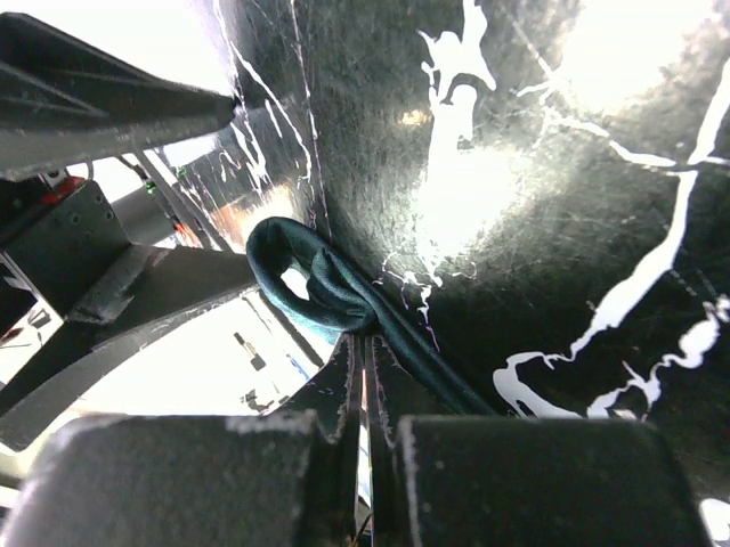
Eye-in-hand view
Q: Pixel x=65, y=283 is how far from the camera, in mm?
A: About 190 millimetres from the camera.
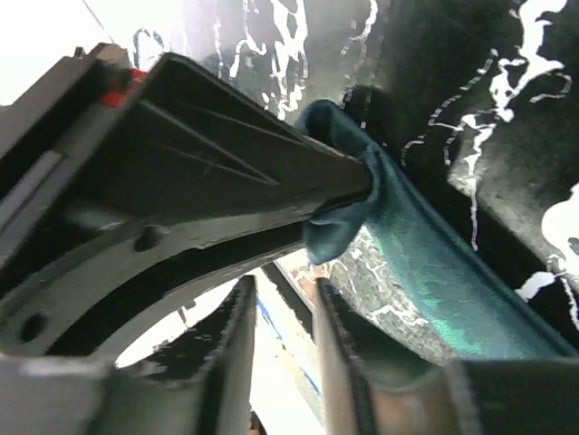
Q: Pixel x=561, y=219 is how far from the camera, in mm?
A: About 104 millimetres from the camera.
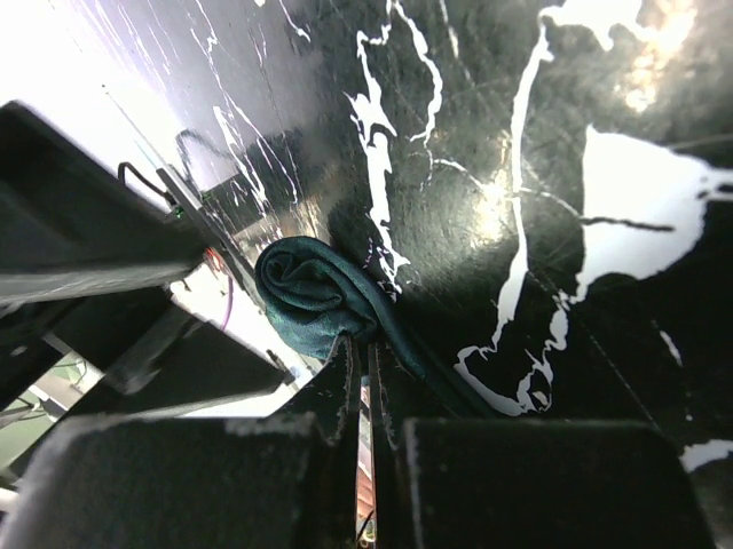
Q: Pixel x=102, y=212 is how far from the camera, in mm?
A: About 120 millimetres from the camera.
